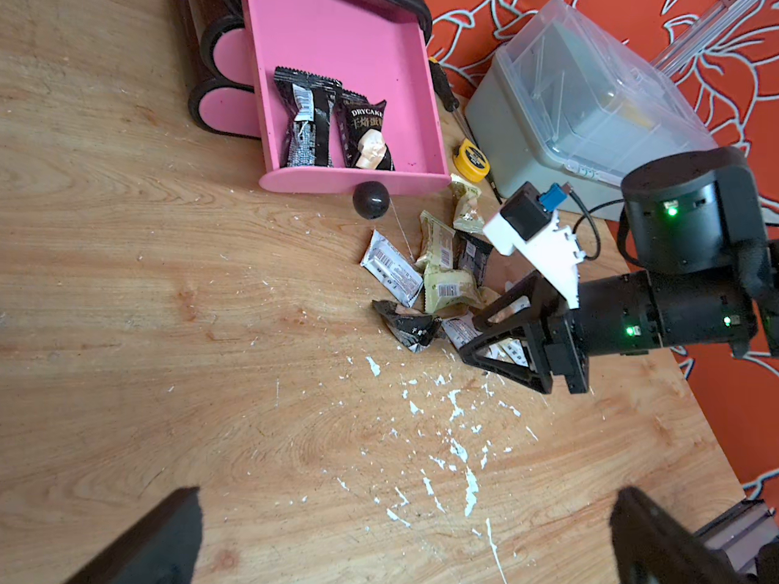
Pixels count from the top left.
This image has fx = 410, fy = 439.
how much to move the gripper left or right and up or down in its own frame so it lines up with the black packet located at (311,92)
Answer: Left: 6.9 centimeters; up: 6.1 centimeters
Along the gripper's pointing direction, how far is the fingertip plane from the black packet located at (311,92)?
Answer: ~27.8 centimeters
